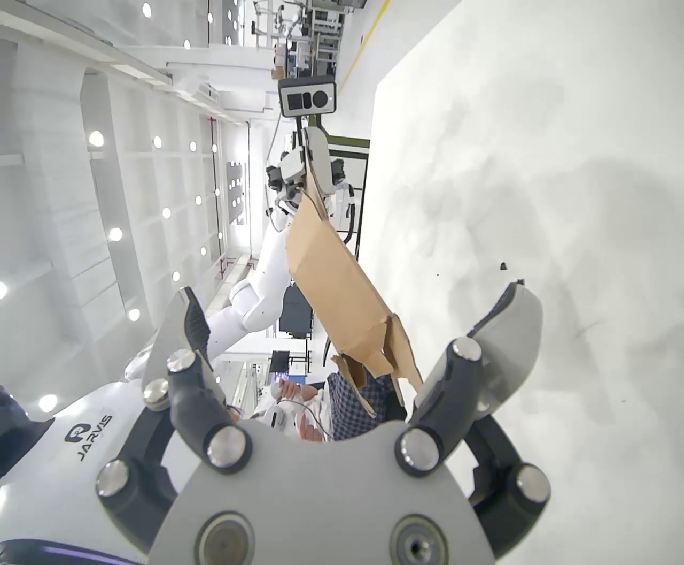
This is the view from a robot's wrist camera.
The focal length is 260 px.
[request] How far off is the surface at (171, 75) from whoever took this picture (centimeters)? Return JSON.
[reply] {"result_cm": 413.8}
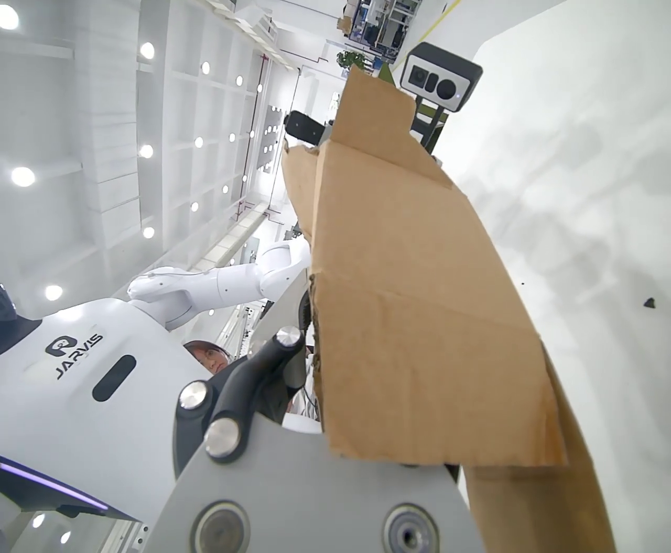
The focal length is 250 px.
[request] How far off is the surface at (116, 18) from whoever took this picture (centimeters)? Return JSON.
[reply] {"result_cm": 293.5}
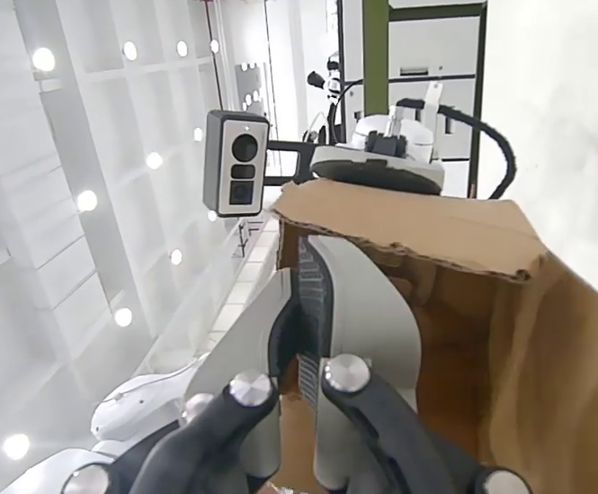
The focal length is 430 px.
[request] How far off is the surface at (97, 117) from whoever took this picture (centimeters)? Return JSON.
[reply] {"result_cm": 481.4}
